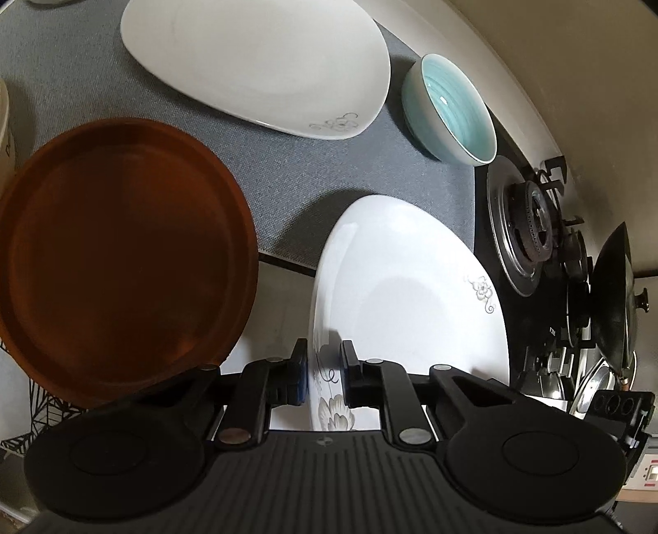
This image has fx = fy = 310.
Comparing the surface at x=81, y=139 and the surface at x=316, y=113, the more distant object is the surface at x=316, y=113.
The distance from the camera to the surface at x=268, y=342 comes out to 164 mm.
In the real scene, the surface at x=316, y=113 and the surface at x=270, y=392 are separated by 165 mm, point to point.
